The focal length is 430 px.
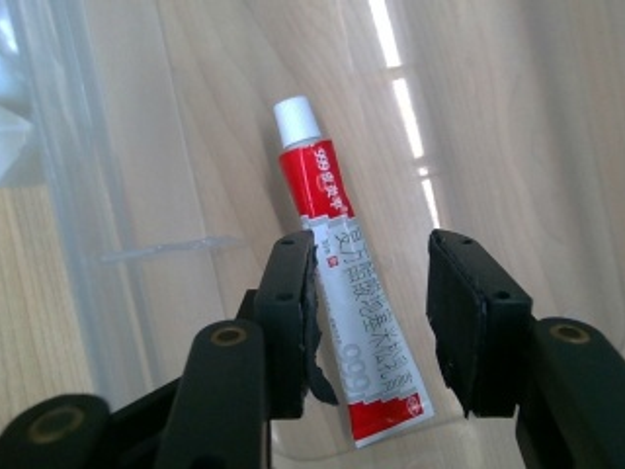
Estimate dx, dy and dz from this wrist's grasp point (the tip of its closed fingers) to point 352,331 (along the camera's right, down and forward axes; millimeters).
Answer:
(-1, 28, 42)

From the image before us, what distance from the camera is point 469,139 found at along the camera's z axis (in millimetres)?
176

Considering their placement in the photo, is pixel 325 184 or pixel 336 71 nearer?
pixel 325 184

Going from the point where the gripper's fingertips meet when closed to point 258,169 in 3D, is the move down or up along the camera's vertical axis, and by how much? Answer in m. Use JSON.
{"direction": "up", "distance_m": 0.032}

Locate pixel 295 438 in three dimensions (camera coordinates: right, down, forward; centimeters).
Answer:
(-0.6, 8.2, 17.0)

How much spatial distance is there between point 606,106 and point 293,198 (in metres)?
0.147

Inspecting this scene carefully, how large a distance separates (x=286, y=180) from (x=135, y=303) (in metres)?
0.075

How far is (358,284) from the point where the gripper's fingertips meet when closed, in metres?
0.042

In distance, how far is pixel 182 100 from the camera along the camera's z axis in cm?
16.8

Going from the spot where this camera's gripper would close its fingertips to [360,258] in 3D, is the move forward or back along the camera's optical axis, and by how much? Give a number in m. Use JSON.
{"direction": "forward", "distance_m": 0.041}

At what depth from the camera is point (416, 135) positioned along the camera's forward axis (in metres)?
0.174

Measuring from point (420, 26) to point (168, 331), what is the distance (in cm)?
16.0

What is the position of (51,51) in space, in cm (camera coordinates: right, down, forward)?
(-9.7, -6.9, 16.4)

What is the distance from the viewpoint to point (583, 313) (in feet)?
0.588

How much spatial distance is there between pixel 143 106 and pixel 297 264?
0.376 feet

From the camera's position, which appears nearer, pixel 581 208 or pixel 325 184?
pixel 325 184

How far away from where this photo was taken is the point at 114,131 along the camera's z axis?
166 millimetres

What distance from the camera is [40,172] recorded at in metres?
0.163

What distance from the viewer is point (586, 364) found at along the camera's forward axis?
0.195 feet

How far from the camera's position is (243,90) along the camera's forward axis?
17.0 cm

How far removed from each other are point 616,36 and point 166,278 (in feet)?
0.719

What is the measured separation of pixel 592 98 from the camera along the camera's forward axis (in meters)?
0.180

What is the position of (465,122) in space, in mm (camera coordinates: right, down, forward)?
(65, -47, 176)

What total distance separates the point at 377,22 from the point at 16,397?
0.201 metres
